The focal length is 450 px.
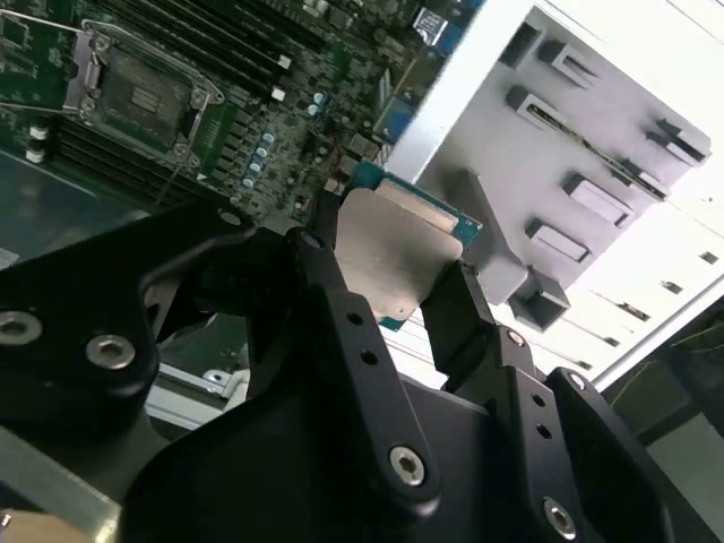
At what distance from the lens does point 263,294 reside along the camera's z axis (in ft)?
0.35

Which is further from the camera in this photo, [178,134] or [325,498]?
[178,134]

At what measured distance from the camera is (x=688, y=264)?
413 millimetres

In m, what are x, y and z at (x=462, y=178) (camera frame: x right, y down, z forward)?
(0.083, -0.074, 0.366)

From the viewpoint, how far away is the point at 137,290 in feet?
0.24

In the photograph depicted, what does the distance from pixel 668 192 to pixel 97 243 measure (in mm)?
391

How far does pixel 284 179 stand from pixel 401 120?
6.53 inches

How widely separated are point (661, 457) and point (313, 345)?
7.195ft

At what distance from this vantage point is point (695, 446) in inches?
65.32

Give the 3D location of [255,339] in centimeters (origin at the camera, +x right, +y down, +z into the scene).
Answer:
(-2.5, 1.7, 10.6)

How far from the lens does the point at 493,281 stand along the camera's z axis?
255 millimetres

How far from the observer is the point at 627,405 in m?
1.70

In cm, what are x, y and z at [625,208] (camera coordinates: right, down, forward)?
(21.8, -5.0, 36.5)

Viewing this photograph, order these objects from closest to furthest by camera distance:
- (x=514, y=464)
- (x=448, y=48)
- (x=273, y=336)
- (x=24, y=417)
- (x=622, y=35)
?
(x=24, y=417) → (x=514, y=464) → (x=273, y=336) → (x=448, y=48) → (x=622, y=35)

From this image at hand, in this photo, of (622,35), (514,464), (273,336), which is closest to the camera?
(514,464)

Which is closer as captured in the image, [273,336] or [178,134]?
[273,336]

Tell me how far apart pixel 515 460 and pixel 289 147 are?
1.020 feet

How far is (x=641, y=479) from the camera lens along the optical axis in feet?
0.28

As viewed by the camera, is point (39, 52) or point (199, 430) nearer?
point (199, 430)

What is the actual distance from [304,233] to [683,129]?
0.34 meters

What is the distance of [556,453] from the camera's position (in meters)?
0.08

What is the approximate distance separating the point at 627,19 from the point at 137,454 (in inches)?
14.87

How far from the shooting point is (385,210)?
5.40 inches
